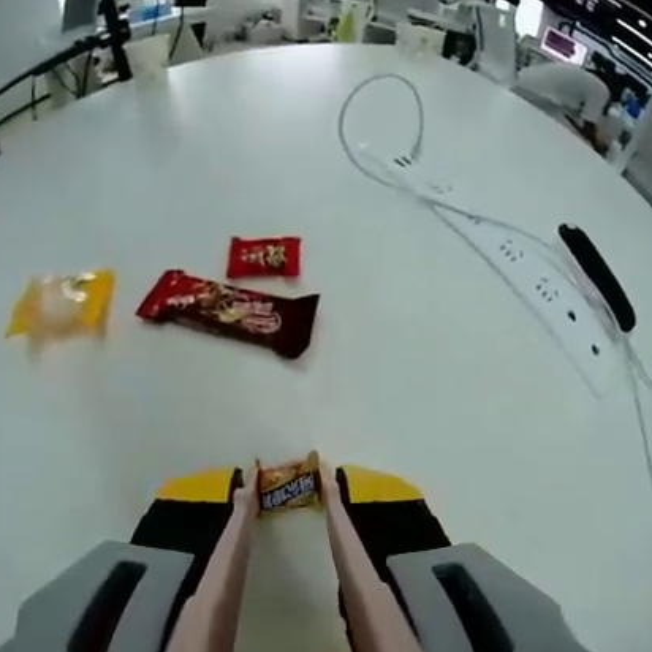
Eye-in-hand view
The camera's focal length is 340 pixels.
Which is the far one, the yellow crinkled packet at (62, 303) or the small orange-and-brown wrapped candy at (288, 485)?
The yellow crinkled packet
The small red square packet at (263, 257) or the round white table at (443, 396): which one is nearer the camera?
The round white table
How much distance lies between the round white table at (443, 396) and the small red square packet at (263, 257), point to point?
About 12.7 cm
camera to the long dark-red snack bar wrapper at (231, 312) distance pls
About 16.9 cm
